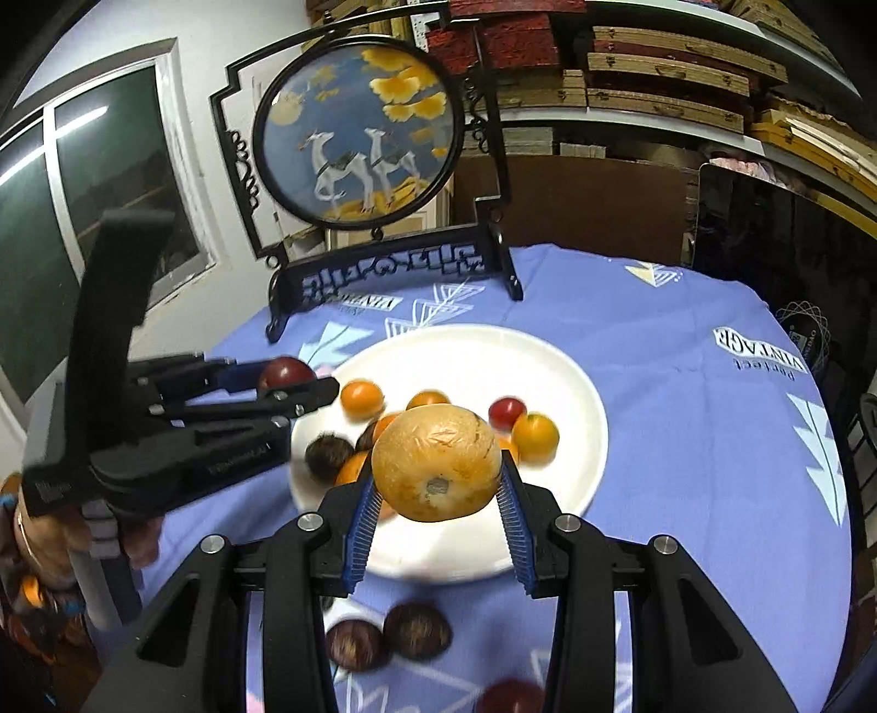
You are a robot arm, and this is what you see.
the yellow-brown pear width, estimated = 1.6 inches
